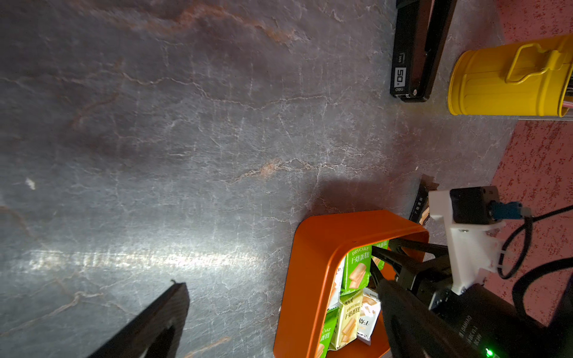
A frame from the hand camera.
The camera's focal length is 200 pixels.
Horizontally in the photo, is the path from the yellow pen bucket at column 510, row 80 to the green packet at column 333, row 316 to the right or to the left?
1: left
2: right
1
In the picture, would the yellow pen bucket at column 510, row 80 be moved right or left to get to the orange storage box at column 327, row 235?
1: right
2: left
2
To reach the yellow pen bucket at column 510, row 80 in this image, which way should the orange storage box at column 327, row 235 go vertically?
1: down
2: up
2
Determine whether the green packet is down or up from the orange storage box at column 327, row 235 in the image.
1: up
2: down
2
